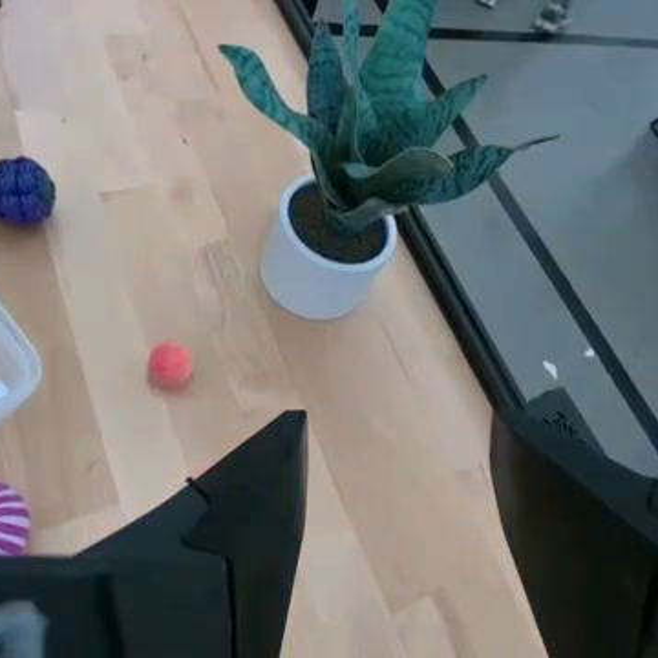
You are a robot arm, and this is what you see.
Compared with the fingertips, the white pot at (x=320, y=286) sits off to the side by 27 mm left.
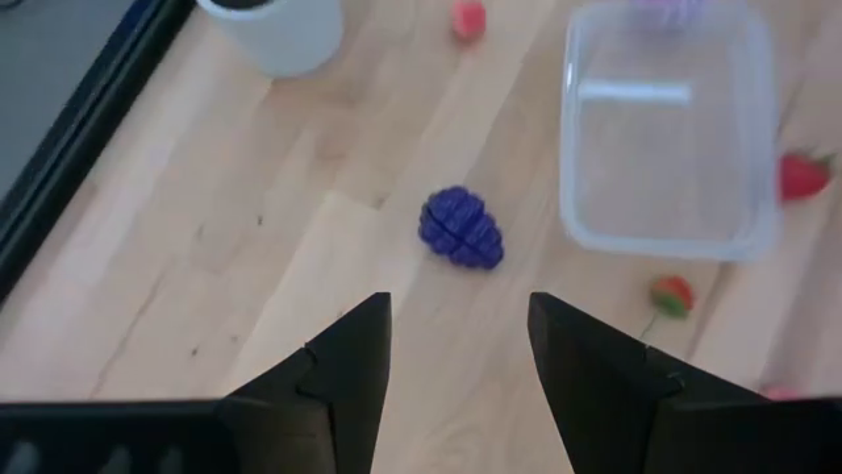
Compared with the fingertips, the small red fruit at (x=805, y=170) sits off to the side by 231 mm right.
